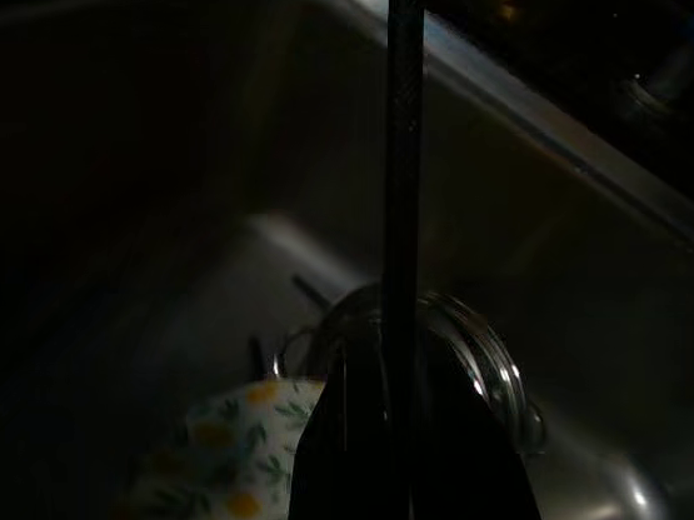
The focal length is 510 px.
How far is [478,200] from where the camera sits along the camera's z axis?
351 millimetres

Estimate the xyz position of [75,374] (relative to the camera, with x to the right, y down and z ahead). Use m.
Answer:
(-0.165, 0.070, 0.305)

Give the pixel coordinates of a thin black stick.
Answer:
[402,161]

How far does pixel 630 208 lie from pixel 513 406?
0.151m

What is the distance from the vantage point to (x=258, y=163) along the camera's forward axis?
1.219 feet

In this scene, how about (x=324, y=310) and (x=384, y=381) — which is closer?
(x=384, y=381)

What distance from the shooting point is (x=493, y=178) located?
1.116ft

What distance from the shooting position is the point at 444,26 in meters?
0.322

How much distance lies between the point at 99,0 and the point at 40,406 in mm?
220

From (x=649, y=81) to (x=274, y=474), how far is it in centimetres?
34.2

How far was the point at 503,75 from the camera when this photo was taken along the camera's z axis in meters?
0.320

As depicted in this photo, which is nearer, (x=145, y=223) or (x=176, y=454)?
(x=176, y=454)

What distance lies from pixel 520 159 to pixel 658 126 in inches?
3.71

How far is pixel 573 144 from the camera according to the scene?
32.1cm

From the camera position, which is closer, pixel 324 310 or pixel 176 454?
pixel 176 454

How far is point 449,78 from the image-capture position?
1.056 ft

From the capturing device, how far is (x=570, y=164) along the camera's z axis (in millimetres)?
321

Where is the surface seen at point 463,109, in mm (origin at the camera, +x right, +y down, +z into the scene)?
(75, -98, 327)
